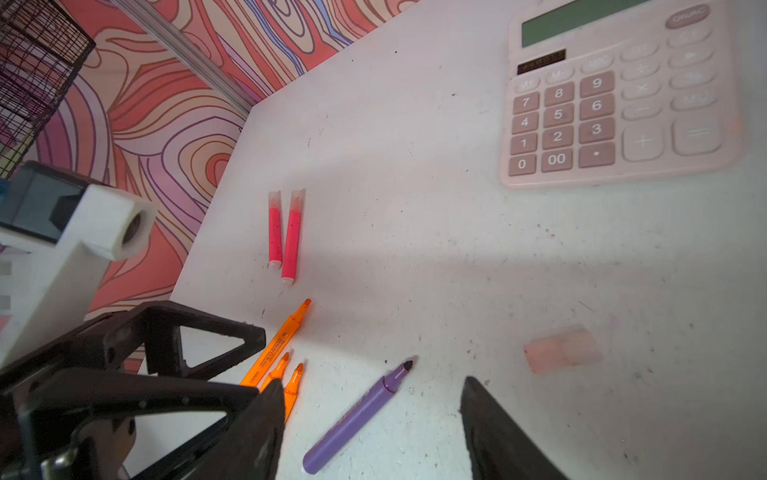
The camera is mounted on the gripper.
Measure how far the pink calculator at (622, 95) sits above or below the gripper's centerline in the wrist view. 0.087 m up
Relative to the gripper, how far over to the left or right is the pink calculator at (622, 95)? 0.170 m right
Is the tool tip left of the orange pens at (282, 337)? Yes or no? No
